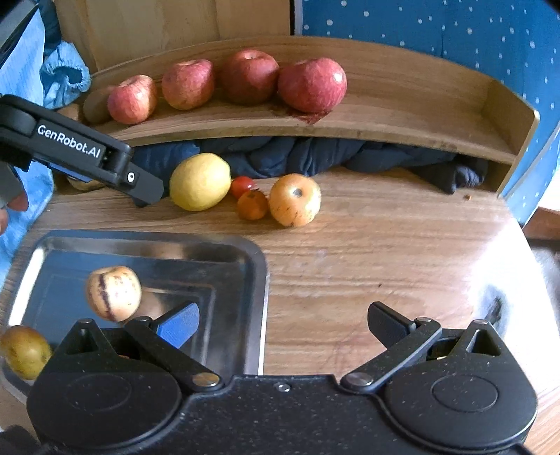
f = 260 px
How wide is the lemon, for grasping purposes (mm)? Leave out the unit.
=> 62
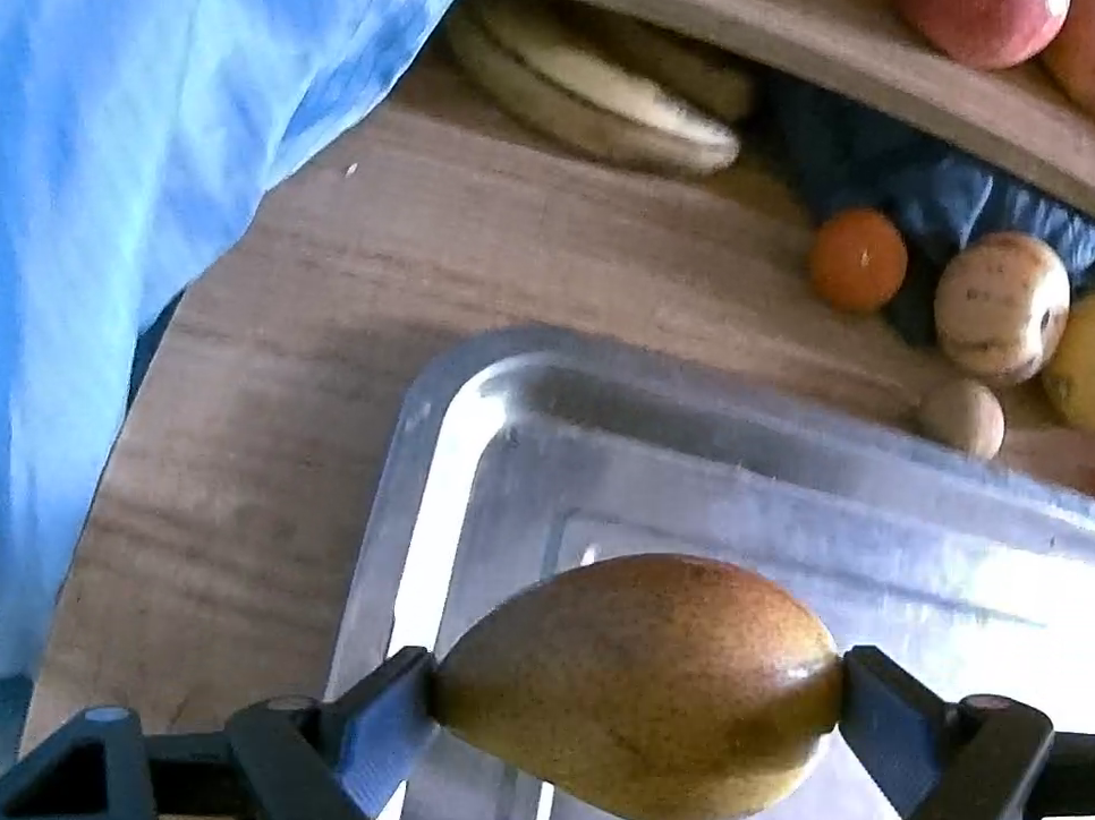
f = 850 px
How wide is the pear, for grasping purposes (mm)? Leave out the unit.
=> 57
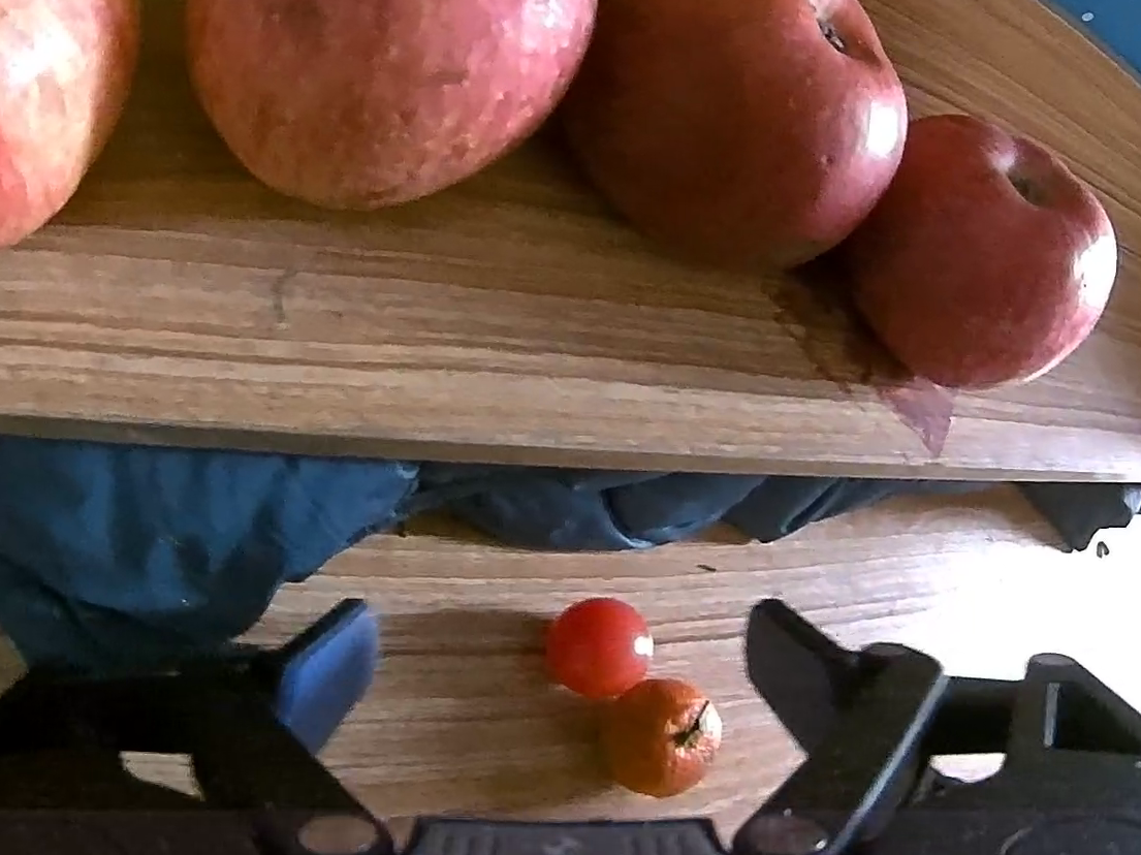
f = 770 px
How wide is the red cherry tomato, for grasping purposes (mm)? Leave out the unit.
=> 26
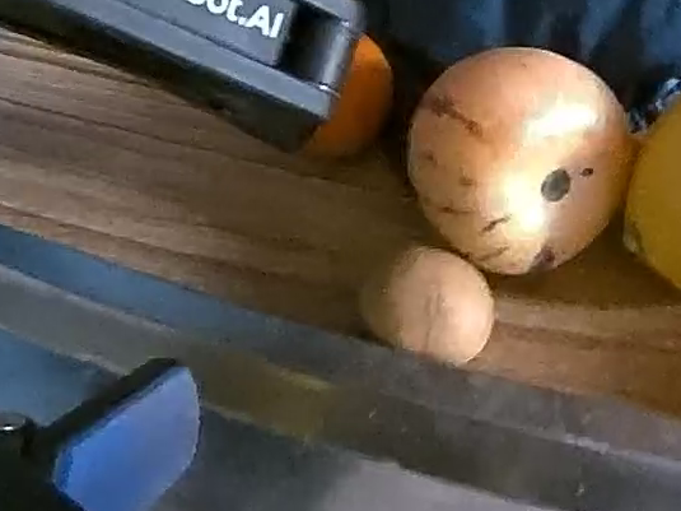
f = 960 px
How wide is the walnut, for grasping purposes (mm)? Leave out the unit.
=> 28
